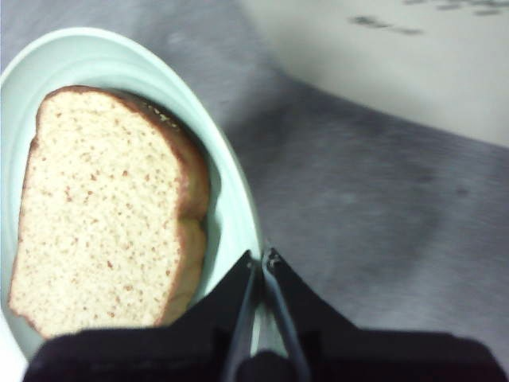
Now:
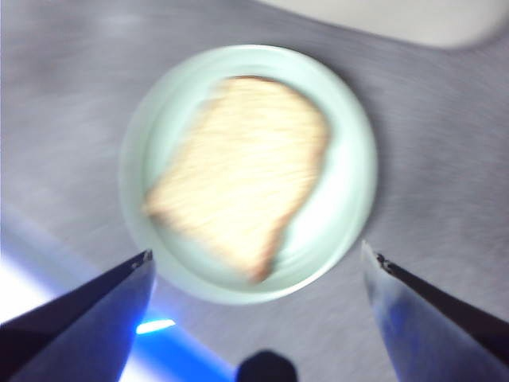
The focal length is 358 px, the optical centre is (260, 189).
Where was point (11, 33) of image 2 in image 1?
hidden
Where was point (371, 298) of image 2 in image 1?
moved
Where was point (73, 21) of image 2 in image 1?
hidden
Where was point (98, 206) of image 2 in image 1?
hidden
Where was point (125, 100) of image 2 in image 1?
hidden
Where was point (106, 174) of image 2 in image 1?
hidden
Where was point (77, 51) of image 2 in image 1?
hidden
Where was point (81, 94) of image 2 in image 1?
hidden
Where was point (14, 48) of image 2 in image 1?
hidden
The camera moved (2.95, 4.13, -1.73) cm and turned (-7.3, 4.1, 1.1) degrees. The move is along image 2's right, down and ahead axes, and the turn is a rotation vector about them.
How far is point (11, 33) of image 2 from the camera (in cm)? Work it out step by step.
In image 1: hidden, so can't triangulate
Depth ≈ 41.0 cm
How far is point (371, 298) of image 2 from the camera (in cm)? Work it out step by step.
In image 1: it moved, so can't triangulate
Depth ≈ 9.9 cm
